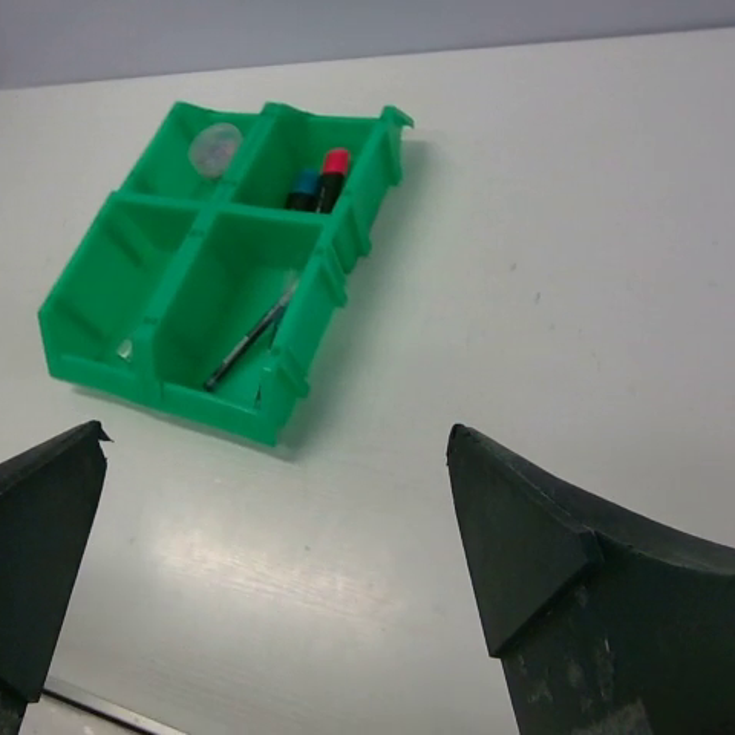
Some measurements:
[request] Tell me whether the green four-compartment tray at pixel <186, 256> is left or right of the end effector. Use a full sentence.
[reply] With the gripper as reference, the green four-compartment tray at pixel <186, 256> sits to the left.
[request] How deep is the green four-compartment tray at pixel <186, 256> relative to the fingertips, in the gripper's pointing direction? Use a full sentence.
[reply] The green four-compartment tray at pixel <186, 256> lies ahead of the gripper tips, along the gripper axis, by 0.304 metres.
